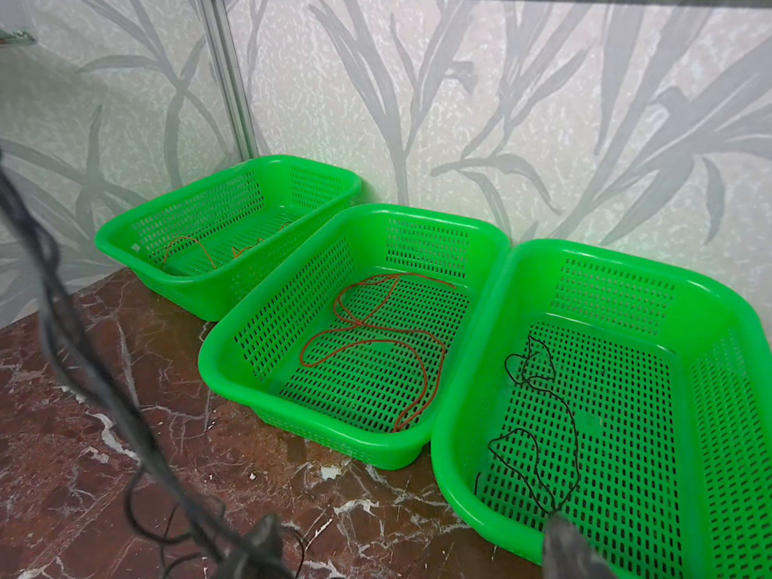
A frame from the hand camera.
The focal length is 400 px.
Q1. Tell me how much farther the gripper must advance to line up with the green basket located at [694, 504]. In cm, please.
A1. 18.7 cm

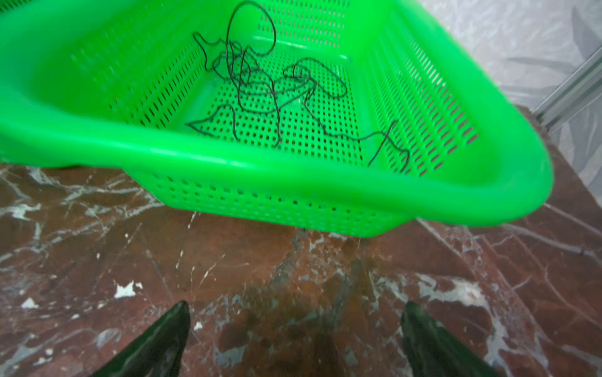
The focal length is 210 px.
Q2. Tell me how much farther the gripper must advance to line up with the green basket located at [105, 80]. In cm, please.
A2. 8.3 cm

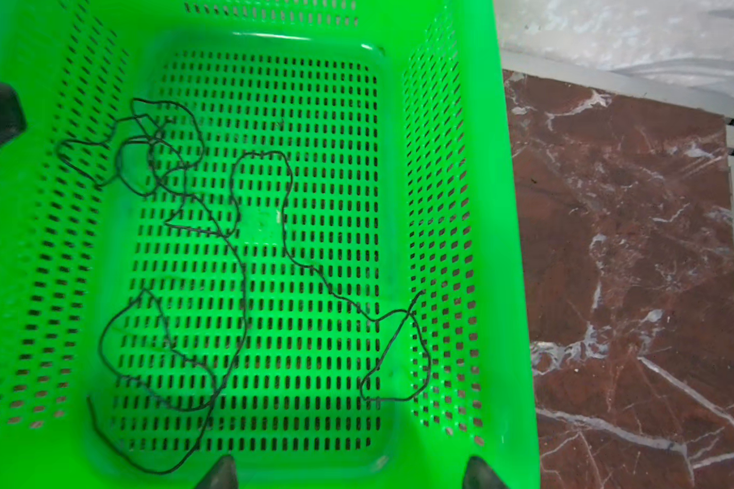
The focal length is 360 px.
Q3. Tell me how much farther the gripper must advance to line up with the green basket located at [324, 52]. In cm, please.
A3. 27.4 cm

